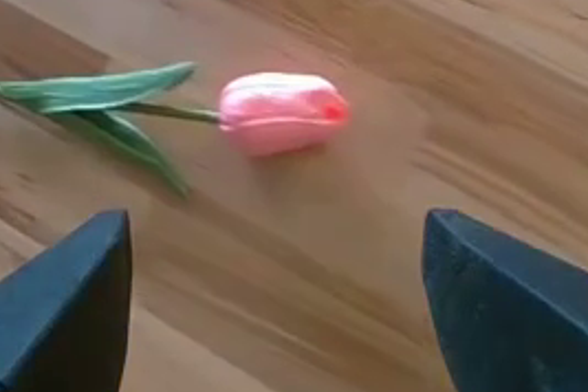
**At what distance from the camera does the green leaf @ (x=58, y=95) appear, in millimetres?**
Around 317 millimetres.

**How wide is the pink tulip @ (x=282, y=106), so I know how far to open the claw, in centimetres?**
Somewhere near 3.0 centimetres.

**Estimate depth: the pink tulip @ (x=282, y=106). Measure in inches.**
About 10.8 inches from the camera.

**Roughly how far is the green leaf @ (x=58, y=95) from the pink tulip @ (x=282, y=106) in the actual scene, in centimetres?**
It's about 10.5 centimetres.

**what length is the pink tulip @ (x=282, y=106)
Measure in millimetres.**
Roughly 50 millimetres at its longest.

